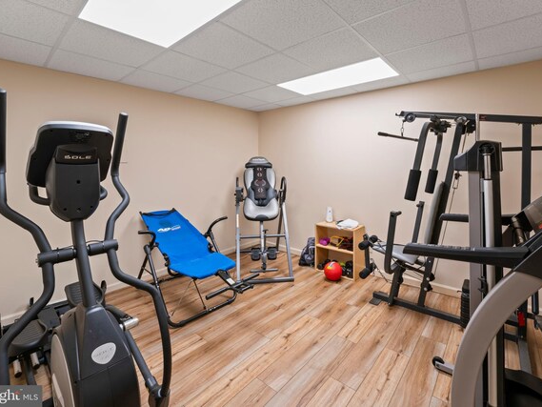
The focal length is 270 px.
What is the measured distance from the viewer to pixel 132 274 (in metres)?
3.36

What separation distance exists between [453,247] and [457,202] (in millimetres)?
2150

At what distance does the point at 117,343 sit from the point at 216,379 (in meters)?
0.92

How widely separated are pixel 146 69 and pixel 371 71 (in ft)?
7.20

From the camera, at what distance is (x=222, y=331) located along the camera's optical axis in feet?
7.80

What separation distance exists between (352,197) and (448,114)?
1.59 metres

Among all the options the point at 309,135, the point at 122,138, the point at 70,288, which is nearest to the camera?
the point at 122,138

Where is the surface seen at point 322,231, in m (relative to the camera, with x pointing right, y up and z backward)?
(0.73, -0.39, -3.82)

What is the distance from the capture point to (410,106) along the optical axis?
9.95 ft

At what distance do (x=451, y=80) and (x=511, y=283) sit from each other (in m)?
2.55

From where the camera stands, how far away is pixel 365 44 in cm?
209

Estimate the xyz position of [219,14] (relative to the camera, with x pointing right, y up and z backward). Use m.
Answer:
(-0.32, 1.19, -1.74)

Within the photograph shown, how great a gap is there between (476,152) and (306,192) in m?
2.89

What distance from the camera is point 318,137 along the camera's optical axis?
393 cm

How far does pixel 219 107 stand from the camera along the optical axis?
4130 millimetres

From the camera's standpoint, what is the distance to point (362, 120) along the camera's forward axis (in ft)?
11.3

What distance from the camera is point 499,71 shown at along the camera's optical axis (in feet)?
8.12

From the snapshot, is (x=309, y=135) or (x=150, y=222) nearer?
(x=150, y=222)

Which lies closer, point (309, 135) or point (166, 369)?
point (166, 369)

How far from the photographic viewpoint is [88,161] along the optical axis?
3.98 feet

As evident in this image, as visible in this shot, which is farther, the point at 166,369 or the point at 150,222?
the point at 150,222

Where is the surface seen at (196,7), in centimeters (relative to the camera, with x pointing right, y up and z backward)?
(-45, 120, -169)

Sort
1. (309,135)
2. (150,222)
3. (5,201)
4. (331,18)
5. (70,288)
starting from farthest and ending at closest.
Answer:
(309,135) > (150,222) > (70,288) > (331,18) > (5,201)
